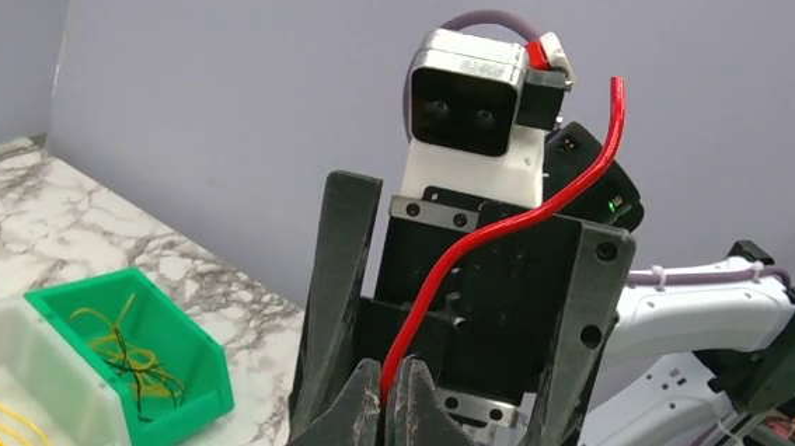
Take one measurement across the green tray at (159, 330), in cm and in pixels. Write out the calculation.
True size ≈ 18.5 cm
Opposite edges: (93, 277), (196, 431)
Size in pixels = sqrt((196 - 93)^2 + (431 - 277)^2) = 185 px
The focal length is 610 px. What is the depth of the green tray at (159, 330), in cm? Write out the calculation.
Distance from the camera = focal length * true size / size in pixels = 610 * 18.5 / 185 = 61.0 cm
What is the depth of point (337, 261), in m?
0.232
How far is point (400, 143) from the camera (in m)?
0.777
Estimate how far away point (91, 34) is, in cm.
82.0
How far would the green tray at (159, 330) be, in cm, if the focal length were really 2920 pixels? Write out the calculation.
Distance from the camera = focal length * true size / size in pixels = 2920 * 18.5 / 185 = 292.0 cm
